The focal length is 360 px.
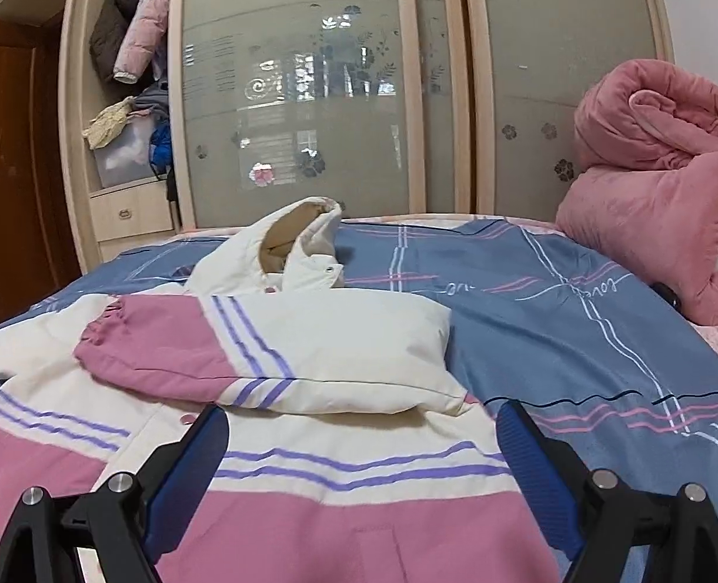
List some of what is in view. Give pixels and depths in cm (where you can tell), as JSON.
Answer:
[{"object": "blue checked sheet", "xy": [605, 348], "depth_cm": 35.8}, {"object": "rolled pink quilt", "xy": [682, 200]}, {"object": "hood", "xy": [287, 241], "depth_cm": 59.3}]

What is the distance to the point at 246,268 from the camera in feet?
1.67

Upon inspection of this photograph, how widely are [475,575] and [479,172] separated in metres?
1.10

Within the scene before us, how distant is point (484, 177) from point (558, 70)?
475mm

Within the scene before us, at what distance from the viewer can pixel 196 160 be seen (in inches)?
42.42

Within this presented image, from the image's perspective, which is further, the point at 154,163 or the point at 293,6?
the point at 154,163

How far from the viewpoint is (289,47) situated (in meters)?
0.93

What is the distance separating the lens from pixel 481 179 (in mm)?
1060

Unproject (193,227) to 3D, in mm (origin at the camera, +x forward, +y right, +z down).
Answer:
(1159, -576, -229)

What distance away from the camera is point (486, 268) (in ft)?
2.10

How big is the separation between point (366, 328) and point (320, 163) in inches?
34.26

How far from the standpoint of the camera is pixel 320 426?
0.27 meters

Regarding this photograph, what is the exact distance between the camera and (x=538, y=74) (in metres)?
0.90

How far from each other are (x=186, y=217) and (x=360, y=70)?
0.75 m

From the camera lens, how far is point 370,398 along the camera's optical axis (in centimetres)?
26.5

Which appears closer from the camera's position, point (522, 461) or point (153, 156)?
point (522, 461)

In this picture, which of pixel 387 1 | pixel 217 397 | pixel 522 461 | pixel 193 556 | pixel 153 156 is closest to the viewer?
pixel 522 461

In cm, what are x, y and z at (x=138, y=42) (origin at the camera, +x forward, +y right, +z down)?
(90.7, -81.2, -92.7)
